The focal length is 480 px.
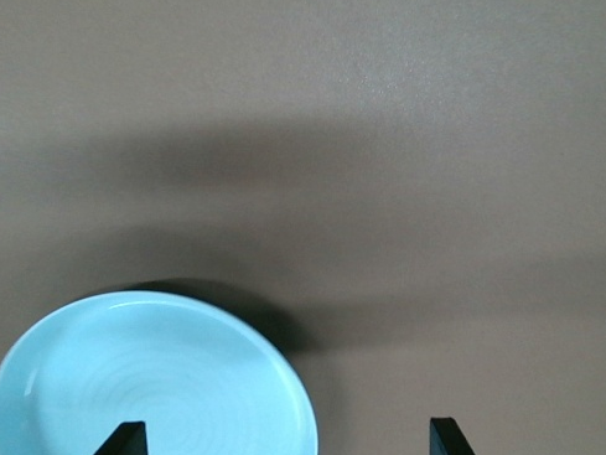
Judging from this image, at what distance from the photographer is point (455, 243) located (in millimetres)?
255

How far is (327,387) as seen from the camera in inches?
10.90

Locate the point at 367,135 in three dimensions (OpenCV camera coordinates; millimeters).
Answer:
(33, -46, 245)

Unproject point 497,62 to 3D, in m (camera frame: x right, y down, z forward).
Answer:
(0.095, -0.081, 0.235)

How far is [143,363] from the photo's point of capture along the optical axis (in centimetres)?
27.6

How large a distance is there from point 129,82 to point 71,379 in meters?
0.17

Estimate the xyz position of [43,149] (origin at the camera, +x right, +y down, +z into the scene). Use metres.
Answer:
(-0.133, -0.040, 0.253)

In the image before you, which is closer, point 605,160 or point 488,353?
point 605,160

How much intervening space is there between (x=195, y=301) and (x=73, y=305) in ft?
0.21

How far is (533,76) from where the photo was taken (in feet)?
0.77

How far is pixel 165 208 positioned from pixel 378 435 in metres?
0.18

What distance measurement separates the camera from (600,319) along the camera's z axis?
0.26 metres

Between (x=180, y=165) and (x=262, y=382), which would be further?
(x=262, y=382)

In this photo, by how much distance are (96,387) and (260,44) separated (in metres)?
0.21

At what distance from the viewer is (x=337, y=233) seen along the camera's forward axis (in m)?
0.26

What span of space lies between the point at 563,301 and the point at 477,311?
0.157 ft

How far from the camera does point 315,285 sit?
0.26 meters

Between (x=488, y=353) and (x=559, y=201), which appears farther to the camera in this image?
(x=488, y=353)

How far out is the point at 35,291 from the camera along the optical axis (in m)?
0.27

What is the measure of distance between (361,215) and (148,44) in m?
0.14

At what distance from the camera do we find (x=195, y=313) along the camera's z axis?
10.49 inches
